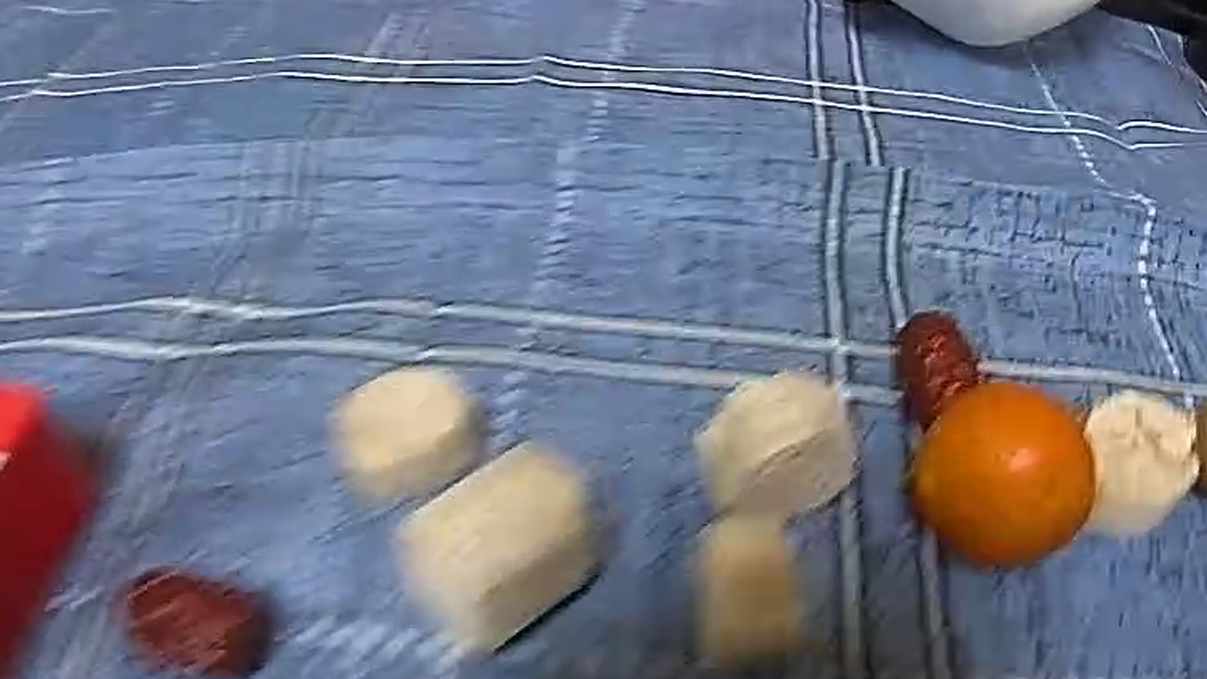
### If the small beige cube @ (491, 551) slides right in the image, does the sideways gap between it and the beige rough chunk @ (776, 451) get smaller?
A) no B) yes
B) yes

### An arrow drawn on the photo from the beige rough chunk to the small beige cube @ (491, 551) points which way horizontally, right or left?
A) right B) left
B) left

